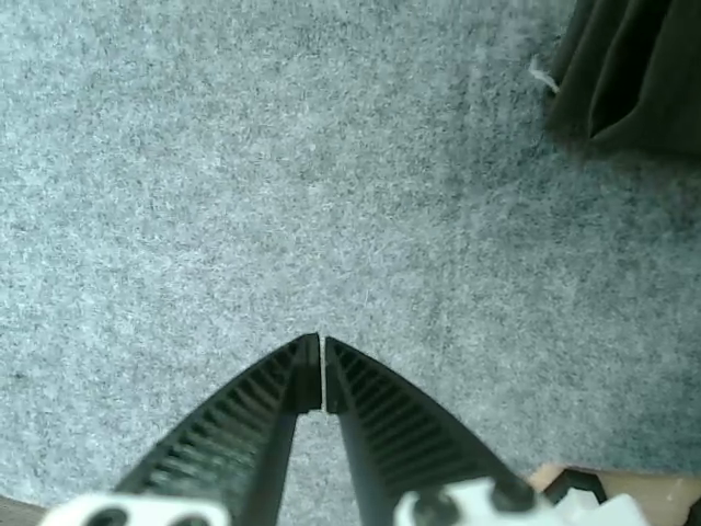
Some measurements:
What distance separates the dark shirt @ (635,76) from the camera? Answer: 6.9 inches
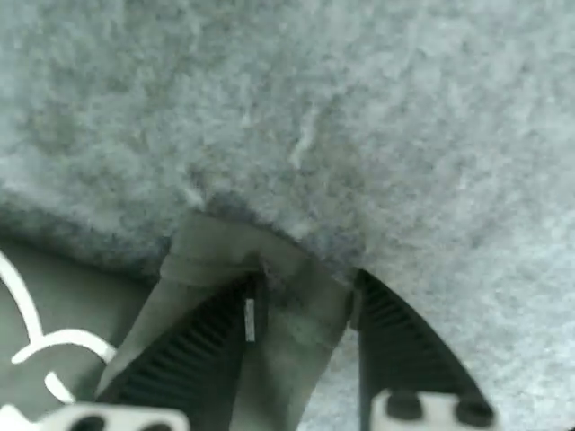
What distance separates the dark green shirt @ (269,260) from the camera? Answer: 4.5 inches
